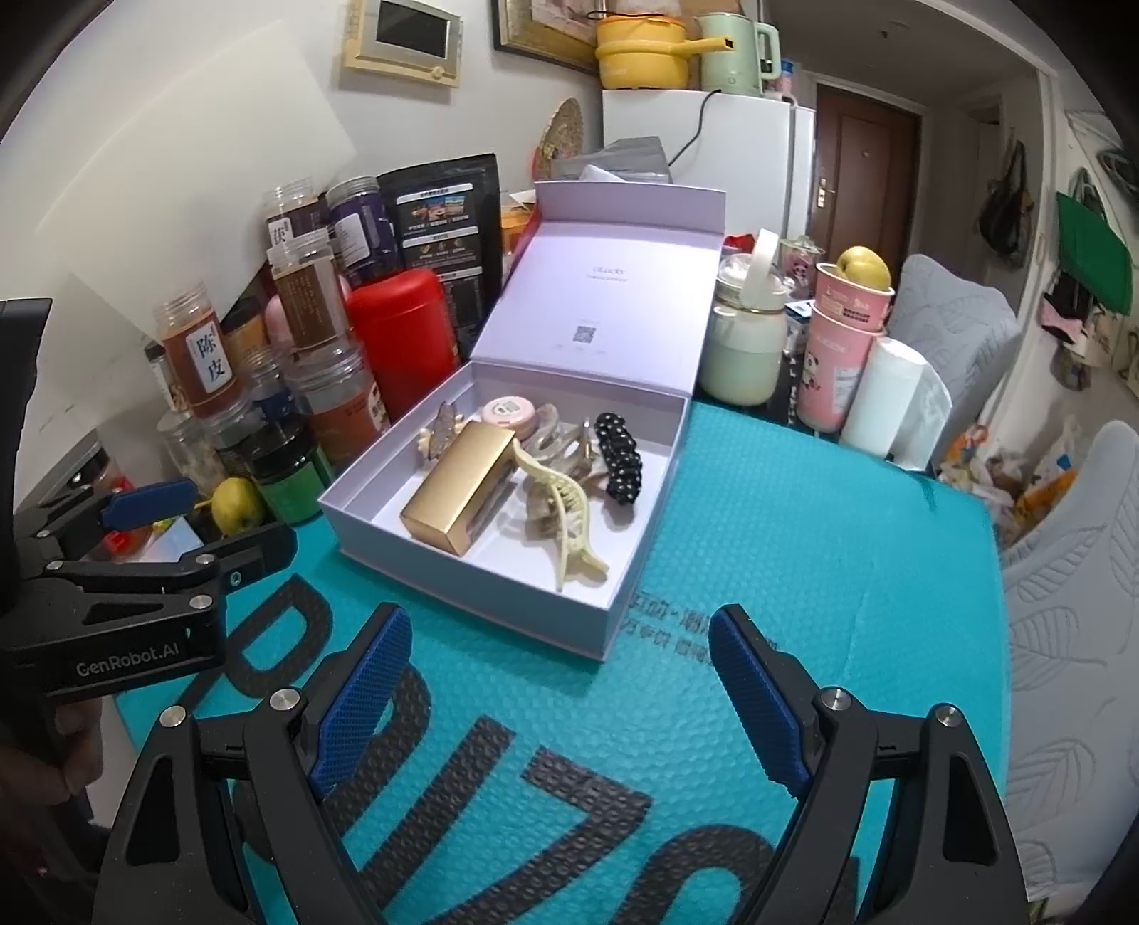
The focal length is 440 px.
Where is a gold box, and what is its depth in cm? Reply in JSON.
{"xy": [445, 511], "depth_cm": 29.6}
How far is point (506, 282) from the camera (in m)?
0.45
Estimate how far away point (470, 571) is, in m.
0.25
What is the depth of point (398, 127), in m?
0.46
